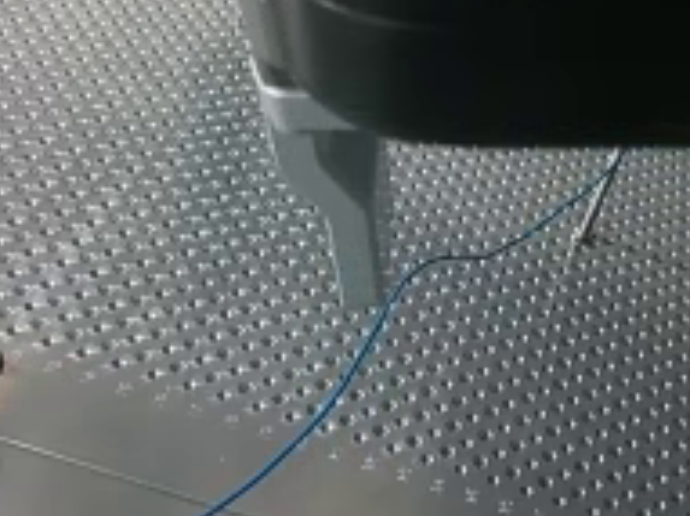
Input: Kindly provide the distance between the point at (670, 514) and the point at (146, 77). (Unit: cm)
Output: Just about 48.7 cm.
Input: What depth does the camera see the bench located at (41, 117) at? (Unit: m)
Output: It's about 0.780 m away.
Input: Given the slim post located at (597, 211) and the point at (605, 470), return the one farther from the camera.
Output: The slim post located at (597, 211) is the farther one.
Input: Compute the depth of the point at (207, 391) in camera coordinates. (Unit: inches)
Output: The point at (207, 391) sits about 24.9 in away.
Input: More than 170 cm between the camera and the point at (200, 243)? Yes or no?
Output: no
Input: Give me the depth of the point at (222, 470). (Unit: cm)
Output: Close to 59.3 cm.
